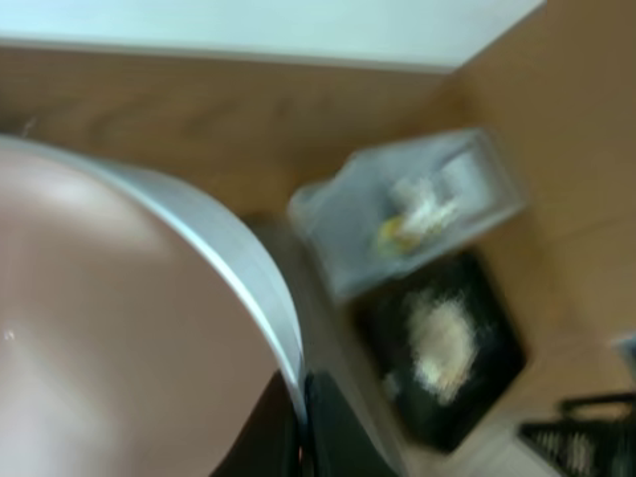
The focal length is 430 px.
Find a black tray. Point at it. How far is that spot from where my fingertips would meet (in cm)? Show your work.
Where the fingertips would meet: pixel (291, 391), depth ≈ 9.5 cm
Black tray: pixel (441, 424), depth ≈ 52.3 cm
Forward = object depth - fingertip depth = 52.3 - 9.5 = 42.8 cm
Right of the fingertips ≈ 17.9 cm
Down from the fingertips ≈ 19.3 cm
Straight-line distance = √(forward² + right² + down²) = √(42.8² + 17.9² + 19.3²) = 50.2 cm
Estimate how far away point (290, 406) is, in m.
0.074
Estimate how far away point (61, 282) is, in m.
0.117
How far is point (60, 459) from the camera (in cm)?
12.2
